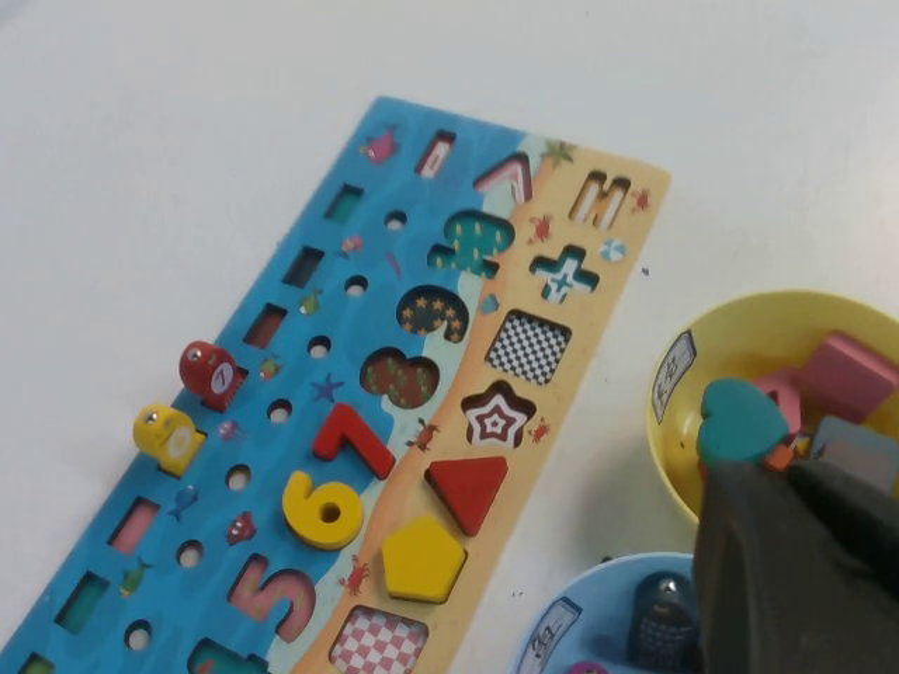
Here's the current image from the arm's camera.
the yellow fish at pixel (x=170, y=435) aperture needed ... 24mm
nearer the camera, the red fish at pixel (x=212, y=374) or the board at pixel (x=378, y=181) ... The red fish
the yellow fish at pixel (x=170, y=435) distance from lens ... 384mm
